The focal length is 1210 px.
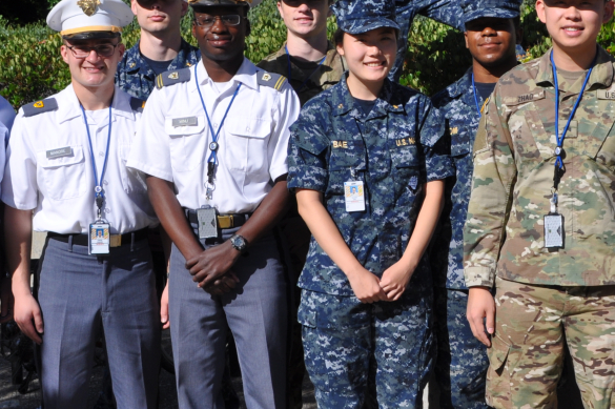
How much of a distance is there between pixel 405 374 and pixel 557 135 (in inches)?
43.1

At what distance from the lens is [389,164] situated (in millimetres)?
4580

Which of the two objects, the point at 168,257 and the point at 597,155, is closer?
the point at 597,155

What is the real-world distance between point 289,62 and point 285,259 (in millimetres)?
1285

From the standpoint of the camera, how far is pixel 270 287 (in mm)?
4720

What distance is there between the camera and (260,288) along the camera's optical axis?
4.71m

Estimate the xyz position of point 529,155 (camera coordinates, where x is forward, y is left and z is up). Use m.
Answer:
(4.31, -0.80, 0.18)

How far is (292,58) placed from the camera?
5.78 metres

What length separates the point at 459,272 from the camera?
4.68m

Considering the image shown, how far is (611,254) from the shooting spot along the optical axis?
4.13 m

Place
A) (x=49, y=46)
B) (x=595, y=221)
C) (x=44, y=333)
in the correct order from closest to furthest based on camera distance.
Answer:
(x=595, y=221) → (x=44, y=333) → (x=49, y=46)

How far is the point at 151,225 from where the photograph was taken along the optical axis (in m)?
4.96

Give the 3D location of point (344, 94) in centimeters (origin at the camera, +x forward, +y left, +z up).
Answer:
(465, -14, 42)

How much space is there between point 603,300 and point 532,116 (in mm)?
711

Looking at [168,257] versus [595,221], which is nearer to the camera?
[595,221]

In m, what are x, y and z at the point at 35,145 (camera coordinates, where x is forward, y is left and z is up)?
(4.86, 1.05, 0.23)

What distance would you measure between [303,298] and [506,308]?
83 centimetres

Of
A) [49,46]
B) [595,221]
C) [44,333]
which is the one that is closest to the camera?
[595,221]

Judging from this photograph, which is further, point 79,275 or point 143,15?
point 143,15

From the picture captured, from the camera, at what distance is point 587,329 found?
4.20m

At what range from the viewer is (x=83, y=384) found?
4924mm

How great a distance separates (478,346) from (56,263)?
5.51 ft

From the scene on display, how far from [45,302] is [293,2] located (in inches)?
72.3
